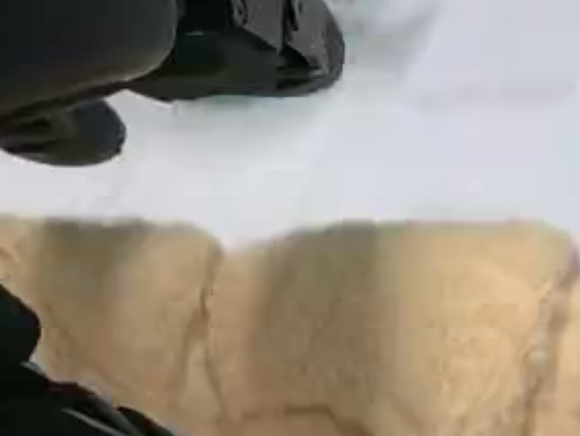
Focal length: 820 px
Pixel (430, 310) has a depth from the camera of 0.16 metres.
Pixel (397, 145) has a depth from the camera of 0.30 metres.
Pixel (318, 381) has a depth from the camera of 0.16 metres.
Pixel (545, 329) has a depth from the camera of 0.16 metres.
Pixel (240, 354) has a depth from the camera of 0.17 metres.
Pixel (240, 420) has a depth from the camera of 0.17 metres.
